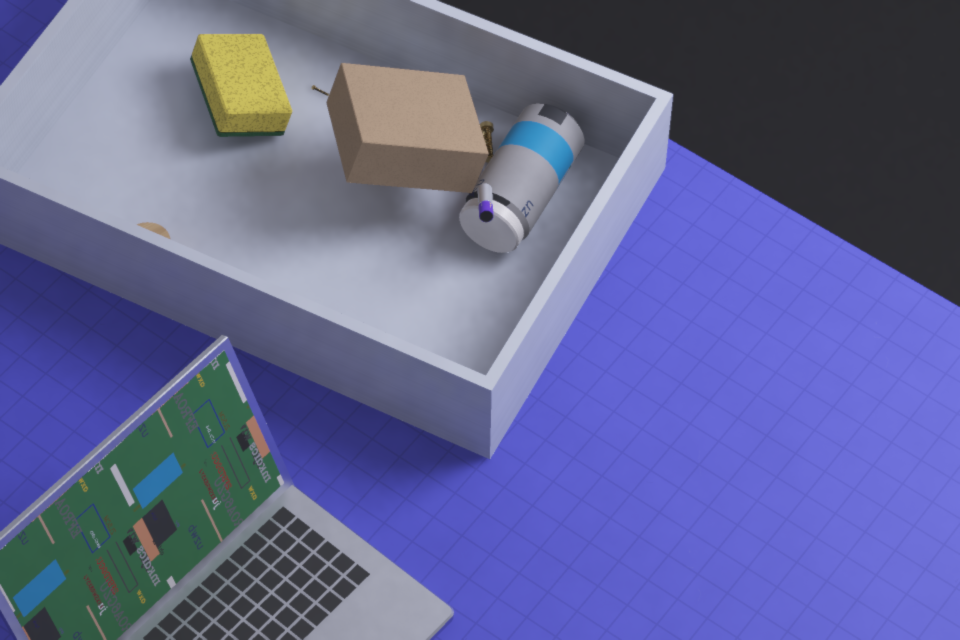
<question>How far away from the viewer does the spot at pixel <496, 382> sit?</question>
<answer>2.59 meters</answer>
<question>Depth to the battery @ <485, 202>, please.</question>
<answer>2.74 meters</answer>
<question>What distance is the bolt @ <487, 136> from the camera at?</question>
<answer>2.89 meters</answer>
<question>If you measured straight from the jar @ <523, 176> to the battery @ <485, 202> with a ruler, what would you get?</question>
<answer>0.07 meters</answer>
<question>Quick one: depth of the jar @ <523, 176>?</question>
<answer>2.79 meters</answer>
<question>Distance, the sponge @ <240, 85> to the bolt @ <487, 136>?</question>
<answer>0.26 meters</answer>
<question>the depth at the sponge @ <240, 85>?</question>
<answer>2.87 meters</answer>
